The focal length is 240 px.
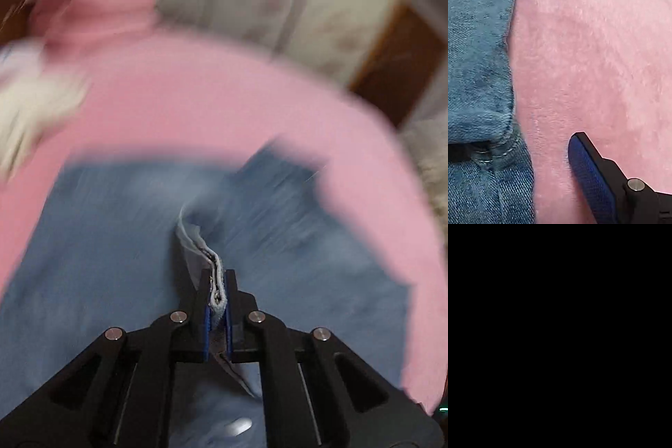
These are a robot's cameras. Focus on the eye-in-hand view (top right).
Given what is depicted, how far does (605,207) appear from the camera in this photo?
0.289 ft

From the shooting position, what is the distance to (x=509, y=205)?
10.6 cm

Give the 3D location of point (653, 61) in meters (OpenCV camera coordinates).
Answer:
(0.059, -0.027, 0.140)

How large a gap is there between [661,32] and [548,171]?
111 mm

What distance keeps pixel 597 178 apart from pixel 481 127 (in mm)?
55

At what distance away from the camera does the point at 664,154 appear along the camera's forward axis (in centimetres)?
12.7

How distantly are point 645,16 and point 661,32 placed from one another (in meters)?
0.016

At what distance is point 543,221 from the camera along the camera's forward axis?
0.366 feet

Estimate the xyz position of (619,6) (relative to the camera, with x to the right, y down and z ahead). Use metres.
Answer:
(0.043, -0.066, 0.147)

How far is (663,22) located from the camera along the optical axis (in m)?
0.150

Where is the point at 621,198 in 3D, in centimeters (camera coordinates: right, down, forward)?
(2.5, 3.2, 8.6)

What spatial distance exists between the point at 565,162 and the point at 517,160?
25mm

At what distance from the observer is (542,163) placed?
121 millimetres

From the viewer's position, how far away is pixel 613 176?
97mm

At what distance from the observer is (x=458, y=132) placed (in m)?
0.100

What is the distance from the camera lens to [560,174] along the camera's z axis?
0.123 metres
